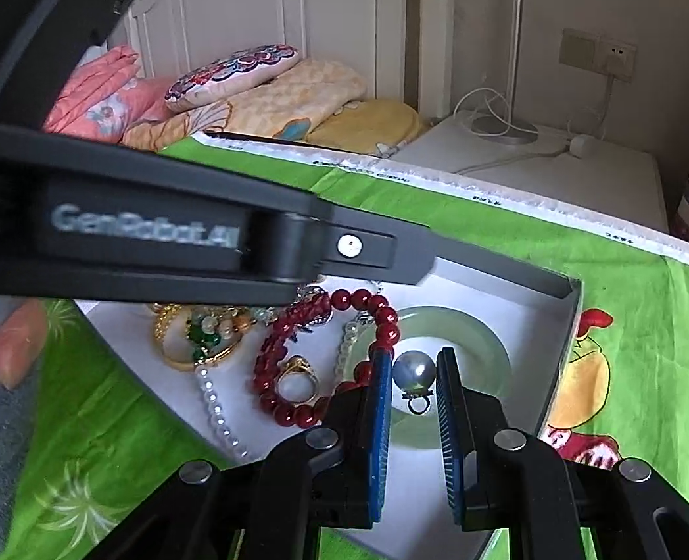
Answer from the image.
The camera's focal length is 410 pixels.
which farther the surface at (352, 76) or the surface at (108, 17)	the surface at (352, 76)
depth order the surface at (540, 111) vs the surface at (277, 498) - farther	the surface at (540, 111)
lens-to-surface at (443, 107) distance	92 cm
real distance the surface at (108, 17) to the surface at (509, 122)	88 cm
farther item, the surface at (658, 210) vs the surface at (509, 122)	the surface at (509, 122)
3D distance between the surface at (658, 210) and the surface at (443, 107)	58 cm
